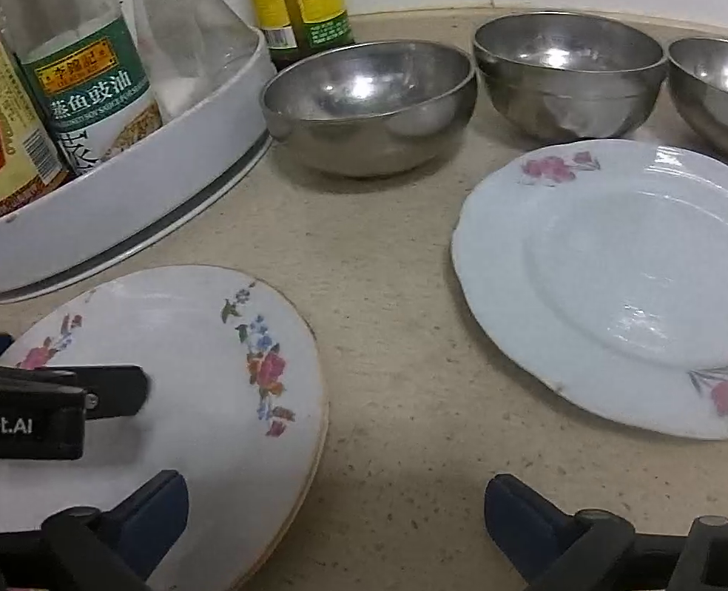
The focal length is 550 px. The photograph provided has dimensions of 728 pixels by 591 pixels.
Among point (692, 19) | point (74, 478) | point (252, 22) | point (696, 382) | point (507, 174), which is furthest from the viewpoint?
point (252, 22)

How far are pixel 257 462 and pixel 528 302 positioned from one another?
0.362ft

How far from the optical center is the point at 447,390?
18.7 centimetres

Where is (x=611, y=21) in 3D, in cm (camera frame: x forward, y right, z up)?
(28.5, 15.2, 17.1)

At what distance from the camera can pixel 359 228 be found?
264 mm

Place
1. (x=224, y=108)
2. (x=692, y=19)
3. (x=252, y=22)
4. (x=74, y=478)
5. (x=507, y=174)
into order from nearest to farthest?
1. (x=74, y=478)
2. (x=507, y=174)
3. (x=224, y=108)
4. (x=692, y=19)
5. (x=252, y=22)

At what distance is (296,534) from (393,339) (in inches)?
3.27

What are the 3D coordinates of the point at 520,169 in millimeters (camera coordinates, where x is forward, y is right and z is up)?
(252, 75, 61)

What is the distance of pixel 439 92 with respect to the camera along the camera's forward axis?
0.28m

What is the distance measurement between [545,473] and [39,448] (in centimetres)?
14.9

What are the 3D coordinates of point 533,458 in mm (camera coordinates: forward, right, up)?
(162, 54, -50)

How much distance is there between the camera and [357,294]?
0.23 meters

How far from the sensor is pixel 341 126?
0.814 ft

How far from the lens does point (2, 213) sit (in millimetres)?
243

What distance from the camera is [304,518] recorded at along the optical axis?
15.9cm

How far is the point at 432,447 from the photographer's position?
171mm

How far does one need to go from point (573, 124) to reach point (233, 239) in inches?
7.27

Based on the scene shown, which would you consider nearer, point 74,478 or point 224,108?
point 74,478

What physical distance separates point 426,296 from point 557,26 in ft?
0.69

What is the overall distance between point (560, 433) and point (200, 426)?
0.12 metres

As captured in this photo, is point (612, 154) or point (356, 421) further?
point (612, 154)

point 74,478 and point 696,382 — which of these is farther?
point 74,478

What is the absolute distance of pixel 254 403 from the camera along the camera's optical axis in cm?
18.4
